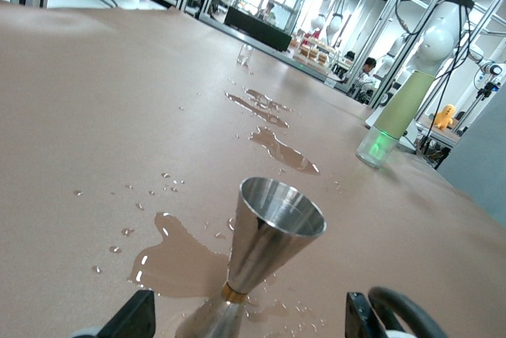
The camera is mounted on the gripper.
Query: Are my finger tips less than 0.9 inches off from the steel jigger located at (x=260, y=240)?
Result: No.
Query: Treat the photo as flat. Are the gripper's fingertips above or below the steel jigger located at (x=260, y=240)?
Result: Below.
